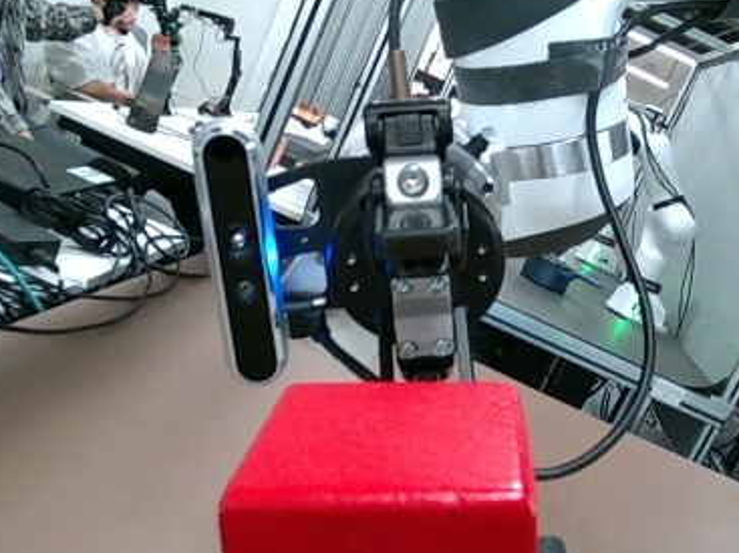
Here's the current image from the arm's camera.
I'd like the distance from the camera to the surface at (419, 288). Reply in plain English. -> The surface at (419, 288) has a depth from the camera of 32.7 centimeters.
So how far is the block at (377, 539) from the surface at (347, 393)? Reply in plain English. -> Going straight from the block at (377, 539) to the surface at (347, 393) covers 4.5 centimeters.
What is the true 3D distance from the surface at (337, 485) to the surface at (115, 467)? Reply in plain English. -> distance from the surface at (337, 485) to the surface at (115, 467) is roughly 61.7 centimeters
Not the pixel distance, the real one: how far is the surface at (5, 220) from the surface at (419, 288)? Reply in plain English. -> Measured point to point, the surface at (5, 220) and the surface at (419, 288) are 86.5 centimeters apart.
What's the distance between the surface at (723, 521) and the surface at (71, 234)? Reply in plain English. -> The real-world distance between the surface at (723, 521) and the surface at (71, 234) is approximately 106.2 centimeters.
